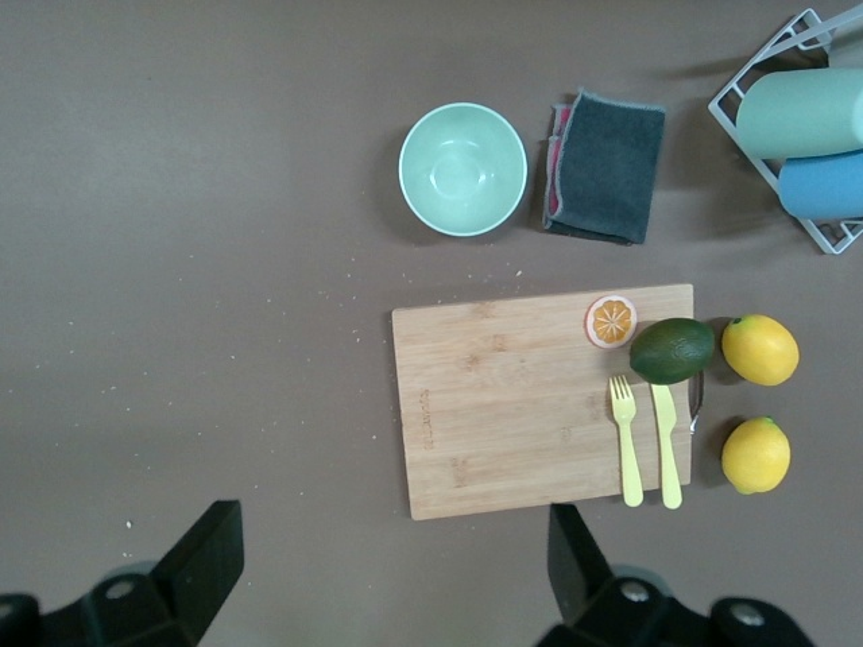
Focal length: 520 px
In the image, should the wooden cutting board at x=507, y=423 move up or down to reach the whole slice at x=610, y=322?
up
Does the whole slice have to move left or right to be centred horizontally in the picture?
left
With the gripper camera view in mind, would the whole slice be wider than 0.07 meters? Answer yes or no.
no
